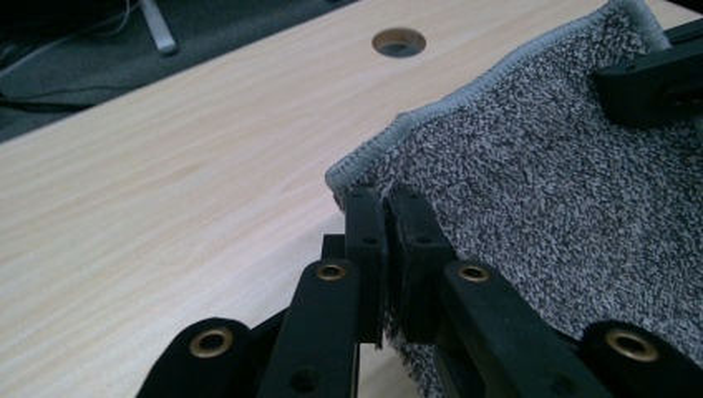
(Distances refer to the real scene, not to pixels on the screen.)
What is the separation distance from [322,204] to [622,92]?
16.7 cm

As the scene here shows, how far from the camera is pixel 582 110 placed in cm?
11.8

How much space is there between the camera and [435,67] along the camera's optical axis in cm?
31.4

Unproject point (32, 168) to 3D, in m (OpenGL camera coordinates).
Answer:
(-0.235, 0.023, -0.262)

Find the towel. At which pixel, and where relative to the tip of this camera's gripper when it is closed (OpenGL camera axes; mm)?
[531, 206], offset (52, 5, -9)

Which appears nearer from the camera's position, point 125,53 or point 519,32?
point 519,32

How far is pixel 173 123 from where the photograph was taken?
11.20 inches

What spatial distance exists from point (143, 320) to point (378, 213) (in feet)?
0.566

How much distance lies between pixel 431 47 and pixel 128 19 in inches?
69.44

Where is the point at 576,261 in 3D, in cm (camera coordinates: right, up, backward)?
(7.9, -2.2, -12.6)

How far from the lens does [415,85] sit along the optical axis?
0.985ft

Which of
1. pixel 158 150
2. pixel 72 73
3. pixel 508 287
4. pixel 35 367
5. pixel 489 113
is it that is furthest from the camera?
pixel 72 73

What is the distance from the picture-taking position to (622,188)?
12.5 cm

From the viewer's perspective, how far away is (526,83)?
0.380ft

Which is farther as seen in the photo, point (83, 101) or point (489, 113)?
point (83, 101)

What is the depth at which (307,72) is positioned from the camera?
12.40 inches

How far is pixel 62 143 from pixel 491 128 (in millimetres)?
314

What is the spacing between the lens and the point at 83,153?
26.9cm
